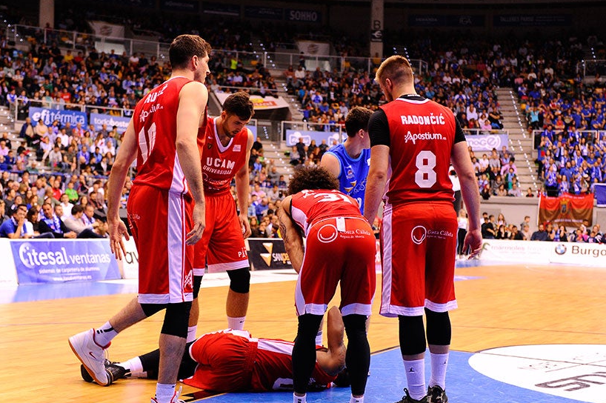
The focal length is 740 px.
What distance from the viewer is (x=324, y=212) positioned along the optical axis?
15.1 feet

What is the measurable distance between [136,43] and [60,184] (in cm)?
1395

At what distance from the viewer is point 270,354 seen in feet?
17.6

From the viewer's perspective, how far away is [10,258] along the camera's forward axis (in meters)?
12.7

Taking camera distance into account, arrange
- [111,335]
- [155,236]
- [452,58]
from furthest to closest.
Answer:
[452,58] → [111,335] → [155,236]

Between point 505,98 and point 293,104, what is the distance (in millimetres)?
10626

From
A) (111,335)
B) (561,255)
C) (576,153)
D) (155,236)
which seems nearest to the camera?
(155,236)

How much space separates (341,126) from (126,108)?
7767 millimetres

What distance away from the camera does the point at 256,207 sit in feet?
69.2

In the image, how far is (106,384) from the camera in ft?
18.0

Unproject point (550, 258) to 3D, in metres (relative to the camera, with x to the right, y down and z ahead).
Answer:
(8.03, 1.86, 23.98)

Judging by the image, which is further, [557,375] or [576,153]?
[576,153]

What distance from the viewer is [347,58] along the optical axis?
33.3 m

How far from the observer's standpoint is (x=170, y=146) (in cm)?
450

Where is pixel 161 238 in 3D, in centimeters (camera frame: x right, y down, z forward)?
(-85, 22, 440)

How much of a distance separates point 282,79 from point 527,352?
2775cm

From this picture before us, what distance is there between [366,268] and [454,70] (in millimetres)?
34323

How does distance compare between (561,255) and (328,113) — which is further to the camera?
(328,113)

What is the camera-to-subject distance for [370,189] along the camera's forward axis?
15.3 ft

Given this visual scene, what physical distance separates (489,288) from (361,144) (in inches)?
362

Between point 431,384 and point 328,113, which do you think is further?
point 328,113

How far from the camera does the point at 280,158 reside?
2611cm

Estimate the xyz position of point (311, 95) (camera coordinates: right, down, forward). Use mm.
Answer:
(376, -4671, 32699)
